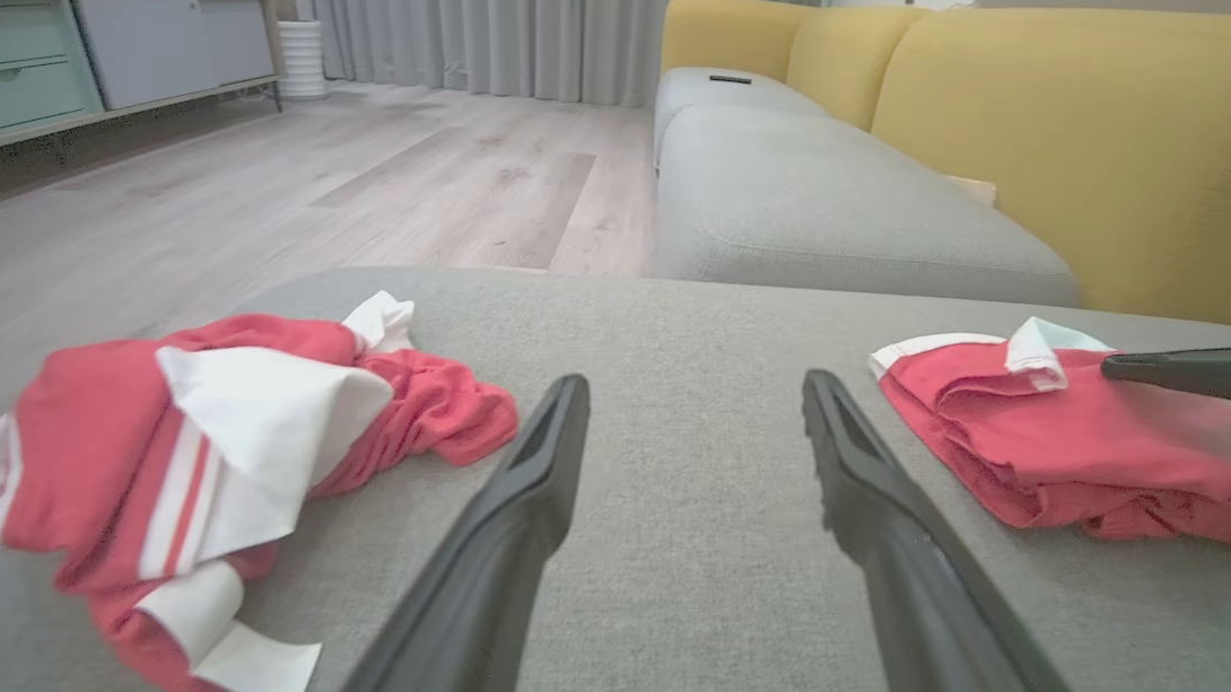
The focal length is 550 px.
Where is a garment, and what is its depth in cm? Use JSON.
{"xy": [179, 434], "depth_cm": 19.4}
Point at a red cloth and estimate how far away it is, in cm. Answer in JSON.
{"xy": [1127, 460], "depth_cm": 23.8}
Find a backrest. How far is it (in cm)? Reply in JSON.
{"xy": [846, 38], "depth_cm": 192.3}
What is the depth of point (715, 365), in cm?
35.8
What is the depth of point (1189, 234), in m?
0.67
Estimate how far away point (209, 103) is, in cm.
254.4
